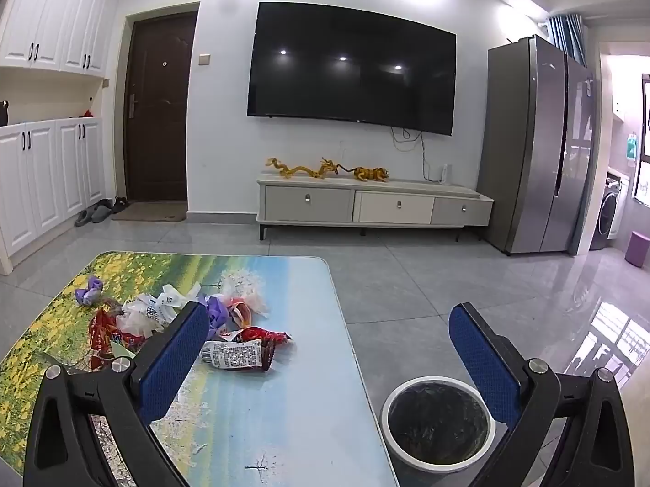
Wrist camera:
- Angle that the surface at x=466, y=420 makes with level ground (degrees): 76
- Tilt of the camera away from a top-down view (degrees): 66
